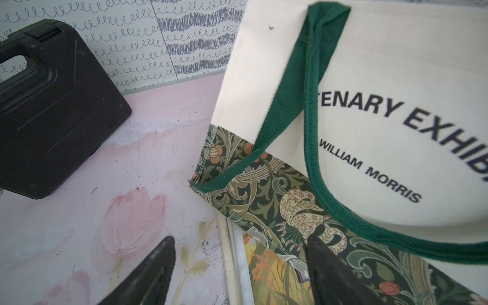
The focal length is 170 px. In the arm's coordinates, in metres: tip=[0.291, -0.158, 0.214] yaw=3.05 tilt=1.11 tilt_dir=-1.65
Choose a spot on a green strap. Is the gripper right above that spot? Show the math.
Green strap: pixel (328, 15)
Where the gripper would land: (244, 270)
Offset right in the picture: about 0.076 m
Offset up in the picture: about 0.155 m
Picture right, in the arm's axes = (cos(yaw), sin(yaw)) = (cos(3.05), sin(3.05)) = (-0.996, 0.091)
Picture up, in the arm's axes = (-sin(yaw), cos(yaw)) = (-0.091, -0.996)
Move = offset right * picture right + offset up * picture up = 0.076 * (-0.996, 0.091) + 0.155 * (-0.091, -0.996) = (-0.090, -0.147) m
New position = tip + move = (0.291, -0.158) + (-0.090, -0.147) = (0.201, -0.305) m
Distance to move = sqrt((-0.090)^2 + (-0.147)^2) = 0.172 m
Lined up (within 0.02 m)? 0.172 >= 0.02, so no
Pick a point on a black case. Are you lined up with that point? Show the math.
Black case: pixel (63, 105)
Where the gripper would land: (244, 270)
Offset right in the picture: about -0.303 m
Offset up in the picture: about 0.213 m
Picture right, in the arm's axes = (cos(yaw), sin(yaw)) = (cos(3.05), sin(3.05)) = (-0.996, 0.091)
Picture up, in the arm's axes = (-sin(yaw), cos(yaw)) = (-0.091, -0.996)
Move = offset right * picture right + offset up * picture up = -0.303 * (-0.996, 0.091) + 0.213 * (-0.091, -0.996) = (0.282, -0.240) m
New position = tip + move = (0.291, -0.158) + (0.282, -0.240) = (0.573, -0.398) m
Distance to move = sqrt(0.282^2 + (-0.240)^2) = 0.370 m
Lined up (within 0.02 m)? 0.370 >= 0.02, so no
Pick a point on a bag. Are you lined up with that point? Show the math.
Bag: pixel (397, 135)
Where the gripper would land: (244, 270)
Offset right in the picture: about 0.123 m
Offset up in the picture: about 0.072 m
Picture right, in the arm's axes = (cos(yaw), sin(yaw)) = (cos(3.05), sin(3.05)) = (-0.996, 0.091)
Picture up, in the arm's axes = (-sin(yaw), cos(yaw)) = (-0.091, -0.996)
Move = offset right * picture right + offset up * picture up = 0.123 * (-0.996, 0.091) + 0.072 * (-0.091, -0.996) = (-0.129, -0.061) m
New position = tip + move = (0.291, -0.158) + (-0.129, -0.061) = (0.162, -0.219) m
Distance to move = sqrt((-0.129)^2 + (-0.061)^2) = 0.143 m
Lined up (within 0.02 m)? 0.143 >= 0.02, so no
